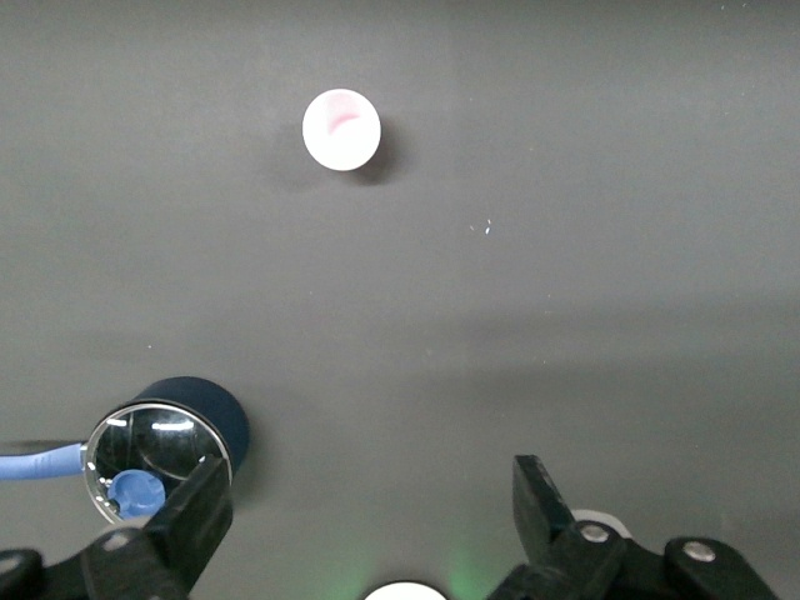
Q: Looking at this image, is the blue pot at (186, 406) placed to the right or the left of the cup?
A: left
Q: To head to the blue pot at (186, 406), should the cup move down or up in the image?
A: down
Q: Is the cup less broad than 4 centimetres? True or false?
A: false
